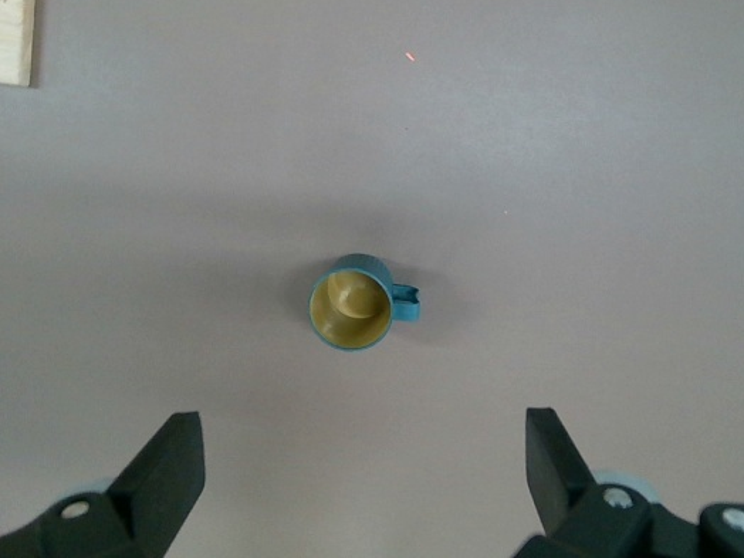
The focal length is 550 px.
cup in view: Yes
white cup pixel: Not visible
